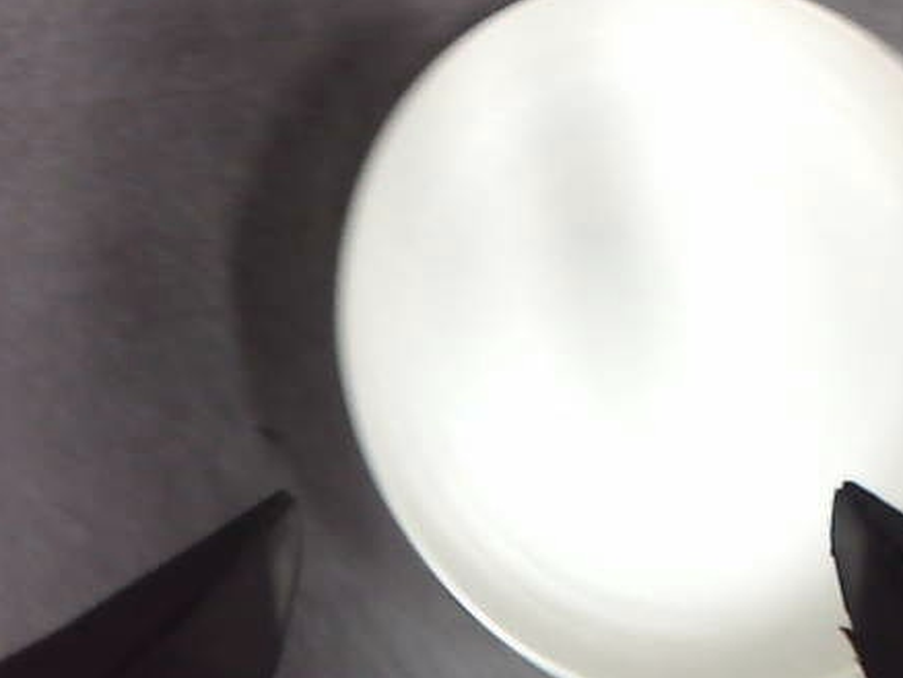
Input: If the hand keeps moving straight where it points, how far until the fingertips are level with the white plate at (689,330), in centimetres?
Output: 15.8cm
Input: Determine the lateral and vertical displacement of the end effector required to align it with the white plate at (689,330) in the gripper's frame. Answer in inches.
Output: 1.4in to the right, then 1.6in down
